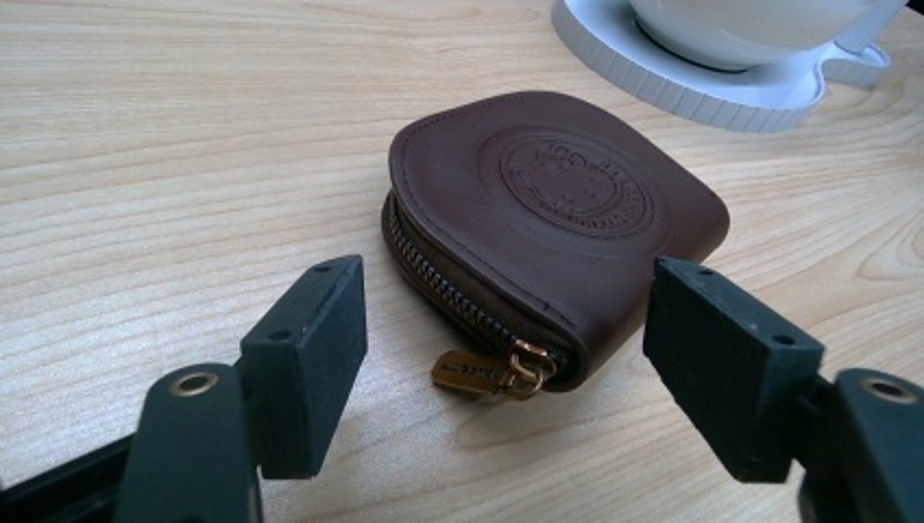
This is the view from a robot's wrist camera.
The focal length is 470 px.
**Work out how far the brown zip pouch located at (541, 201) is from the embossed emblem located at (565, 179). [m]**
0.016 m

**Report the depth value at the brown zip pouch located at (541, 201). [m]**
0.133 m

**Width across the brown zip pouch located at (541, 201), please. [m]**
0.085 m

